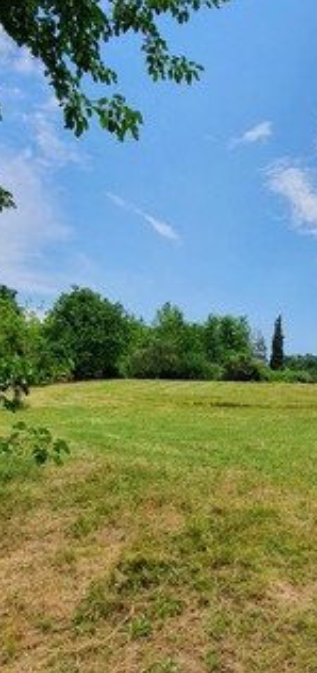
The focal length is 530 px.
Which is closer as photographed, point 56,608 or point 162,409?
point 56,608

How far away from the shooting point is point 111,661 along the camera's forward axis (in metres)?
3.29

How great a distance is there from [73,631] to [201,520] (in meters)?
1.79

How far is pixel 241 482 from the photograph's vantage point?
667 centimetres

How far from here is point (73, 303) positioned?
62102 millimetres

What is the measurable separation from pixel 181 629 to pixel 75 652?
0.74 m

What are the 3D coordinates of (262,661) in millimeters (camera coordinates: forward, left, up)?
(3169, -675, -2128)

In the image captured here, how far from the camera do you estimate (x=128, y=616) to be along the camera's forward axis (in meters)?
3.73

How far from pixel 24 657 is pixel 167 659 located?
966 mm

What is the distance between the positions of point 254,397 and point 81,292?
34.3 m

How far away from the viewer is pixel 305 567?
4.24m

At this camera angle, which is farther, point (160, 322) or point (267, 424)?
point (160, 322)

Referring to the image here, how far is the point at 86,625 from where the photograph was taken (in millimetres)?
3671

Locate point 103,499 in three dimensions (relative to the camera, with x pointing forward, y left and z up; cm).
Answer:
(580, 60, -185)

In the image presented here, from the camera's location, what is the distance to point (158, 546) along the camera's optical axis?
180 inches

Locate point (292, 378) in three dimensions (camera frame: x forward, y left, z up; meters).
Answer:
(57.20, -14.84, -4.98)

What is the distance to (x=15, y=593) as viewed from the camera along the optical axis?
4152mm

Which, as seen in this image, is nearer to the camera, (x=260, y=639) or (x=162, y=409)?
(x=260, y=639)

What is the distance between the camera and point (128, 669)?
319 cm

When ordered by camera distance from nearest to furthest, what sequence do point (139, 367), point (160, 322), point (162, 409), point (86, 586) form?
1. point (86, 586)
2. point (162, 409)
3. point (139, 367)
4. point (160, 322)

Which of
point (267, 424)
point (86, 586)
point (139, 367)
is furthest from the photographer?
point (139, 367)

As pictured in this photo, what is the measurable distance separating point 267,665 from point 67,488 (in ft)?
11.7

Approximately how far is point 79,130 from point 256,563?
11.8 ft
